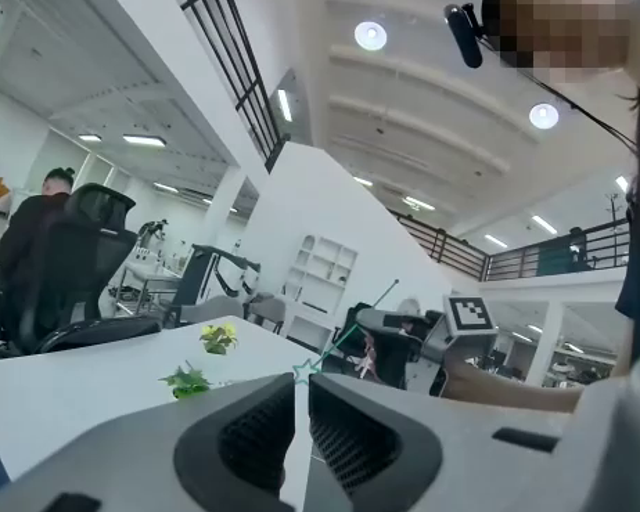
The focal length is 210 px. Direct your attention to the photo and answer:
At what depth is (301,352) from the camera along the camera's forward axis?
41.26 inches

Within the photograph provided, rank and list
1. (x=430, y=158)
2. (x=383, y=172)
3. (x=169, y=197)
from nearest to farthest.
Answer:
(x=169, y=197)
(x=430, y=158)
(x=383, y=172)

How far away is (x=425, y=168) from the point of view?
6.266 meters

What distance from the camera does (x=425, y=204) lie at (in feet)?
25.143

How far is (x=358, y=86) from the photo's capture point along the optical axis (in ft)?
15.289

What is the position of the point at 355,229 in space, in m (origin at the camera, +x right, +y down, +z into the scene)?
(0.598, -0.460, 3.537)

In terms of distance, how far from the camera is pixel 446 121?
4.574 meters

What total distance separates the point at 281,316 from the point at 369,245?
1.989 metres

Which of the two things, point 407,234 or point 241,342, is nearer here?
point 241,342

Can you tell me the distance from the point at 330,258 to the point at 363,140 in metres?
4.856

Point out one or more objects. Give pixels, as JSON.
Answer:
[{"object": "star", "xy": [306, 370]}]

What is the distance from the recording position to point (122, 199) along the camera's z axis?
0.645 metres

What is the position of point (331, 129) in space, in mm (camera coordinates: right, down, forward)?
(437, -4114, 6327)

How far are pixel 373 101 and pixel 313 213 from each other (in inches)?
156.61

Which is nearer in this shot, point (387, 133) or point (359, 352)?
point (359, 352)

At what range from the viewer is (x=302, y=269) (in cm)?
335.6

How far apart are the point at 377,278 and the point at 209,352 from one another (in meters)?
3.198

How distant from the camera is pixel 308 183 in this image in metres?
3.687
